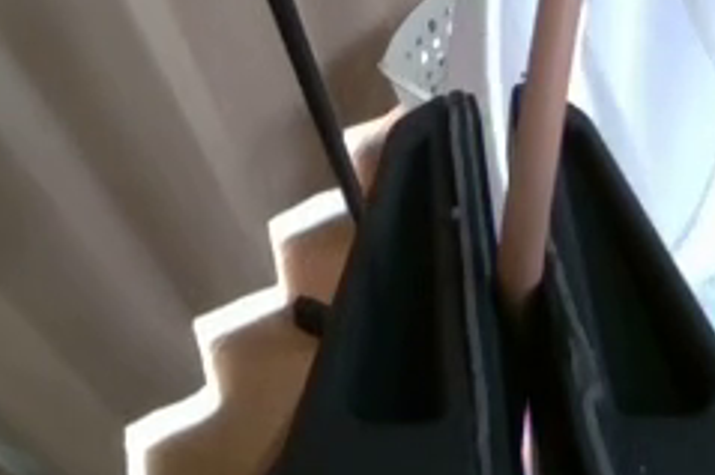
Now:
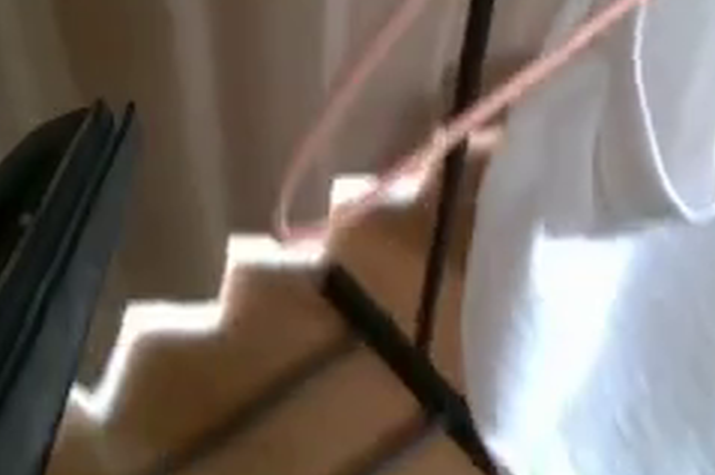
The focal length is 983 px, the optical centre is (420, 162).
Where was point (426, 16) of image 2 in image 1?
[268, 29]
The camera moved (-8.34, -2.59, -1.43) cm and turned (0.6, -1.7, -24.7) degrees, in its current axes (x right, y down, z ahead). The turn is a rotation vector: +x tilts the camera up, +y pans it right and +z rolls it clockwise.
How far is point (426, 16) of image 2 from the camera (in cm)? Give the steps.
Same point in image 1: (268, 29)
Lens distortion: small
With the camera's turn undone = (268, 29) rotated by (-0.6, 1.7, 24.7) degrees = (364, -5)
Disparity in x = 364 − 426 = -62 px
Pixels from centre = 364 − 420 = -56 px
Depth = (focal length × move right − pixels from centre × move ahead) ÷ disparity = (983 × (-8.34) − (-56) × (-1.43)) ÷ (-62) = (-8198.22 − 80.08) ÷ (-62) = -8278.3 ÷ (-62) = 133.5 cm
